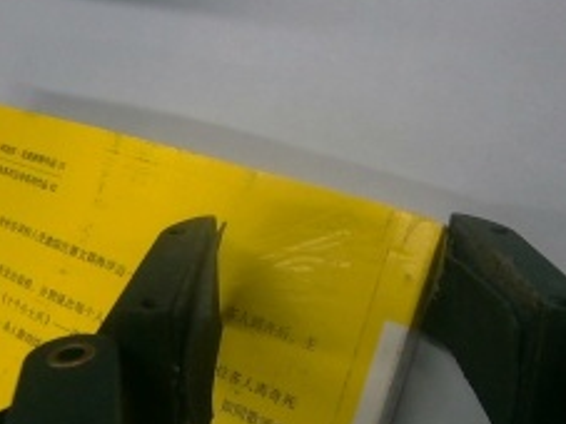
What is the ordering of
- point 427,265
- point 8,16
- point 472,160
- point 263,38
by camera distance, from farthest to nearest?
1. point 8,16
2. point 263,38
3. point 472,160
4. point 427,265

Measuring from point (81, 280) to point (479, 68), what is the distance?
99 mm

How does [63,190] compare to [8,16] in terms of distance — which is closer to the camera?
[63,190]

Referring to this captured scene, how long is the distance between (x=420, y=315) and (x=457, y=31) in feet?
0.219

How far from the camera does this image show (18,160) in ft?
0.477

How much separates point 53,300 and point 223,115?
62mm

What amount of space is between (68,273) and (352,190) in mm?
67

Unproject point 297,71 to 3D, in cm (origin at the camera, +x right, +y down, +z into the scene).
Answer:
(0.4, -3.5, 13.7)

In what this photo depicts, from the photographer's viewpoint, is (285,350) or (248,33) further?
(248,33)

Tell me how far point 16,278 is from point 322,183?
0.257ft

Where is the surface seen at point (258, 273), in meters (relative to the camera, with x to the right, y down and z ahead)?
(-0.004, 0.011, 0.098)

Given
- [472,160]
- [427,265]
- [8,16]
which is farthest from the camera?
[8,16]

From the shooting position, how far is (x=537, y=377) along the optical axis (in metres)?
0.068

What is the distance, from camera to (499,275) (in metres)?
0.076

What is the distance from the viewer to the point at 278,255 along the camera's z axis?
9.7 cm

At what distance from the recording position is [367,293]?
0.293 feet

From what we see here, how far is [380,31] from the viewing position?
0.425 feet

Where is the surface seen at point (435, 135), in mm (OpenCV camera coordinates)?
(33, -16, 118)

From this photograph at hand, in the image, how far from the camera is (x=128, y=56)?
16.3 cm

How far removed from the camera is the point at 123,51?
0.165 metres

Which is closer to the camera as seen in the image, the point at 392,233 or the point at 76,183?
the point at 392,233

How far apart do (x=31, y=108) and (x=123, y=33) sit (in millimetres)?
41

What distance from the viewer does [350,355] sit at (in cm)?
8.8
